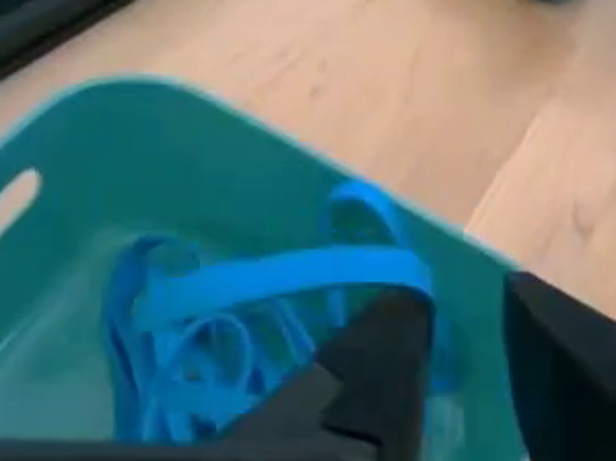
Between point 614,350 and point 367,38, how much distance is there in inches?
9.59

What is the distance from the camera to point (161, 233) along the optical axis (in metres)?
0.213

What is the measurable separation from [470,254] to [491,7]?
0.652ft

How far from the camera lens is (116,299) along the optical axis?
200mm

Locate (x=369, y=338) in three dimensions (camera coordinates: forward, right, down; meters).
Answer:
(0.081, 0.008, 0.013)

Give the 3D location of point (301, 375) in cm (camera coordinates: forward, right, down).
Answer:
(7.3, 0.0, 1.5)

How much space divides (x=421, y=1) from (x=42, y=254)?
0.213m

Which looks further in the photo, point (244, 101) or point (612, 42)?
point (612, 42)

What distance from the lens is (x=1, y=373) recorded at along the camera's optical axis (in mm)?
189

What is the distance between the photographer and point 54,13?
24.2 cm

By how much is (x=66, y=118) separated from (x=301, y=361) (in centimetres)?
8.7

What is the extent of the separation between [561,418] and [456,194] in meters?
0.191

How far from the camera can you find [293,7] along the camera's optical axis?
293 millimetres

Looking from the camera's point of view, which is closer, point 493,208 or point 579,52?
point 493,208

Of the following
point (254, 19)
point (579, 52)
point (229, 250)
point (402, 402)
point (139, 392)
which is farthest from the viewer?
point (579, 52)

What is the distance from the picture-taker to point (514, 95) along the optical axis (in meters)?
0.298

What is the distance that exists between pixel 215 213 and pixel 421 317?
4.98 inches

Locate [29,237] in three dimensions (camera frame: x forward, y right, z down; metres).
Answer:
(0.185, -0.071, 0.002)

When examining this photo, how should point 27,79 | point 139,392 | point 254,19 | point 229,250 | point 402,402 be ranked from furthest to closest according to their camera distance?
1. point 254,19
2. point 27,79
3. point 229,250
4. point 139,392
5. point 402,402

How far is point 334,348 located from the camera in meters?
0.078

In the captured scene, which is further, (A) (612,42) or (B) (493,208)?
(A) (612,42)

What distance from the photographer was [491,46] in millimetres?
312

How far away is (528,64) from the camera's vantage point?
12.27 inches
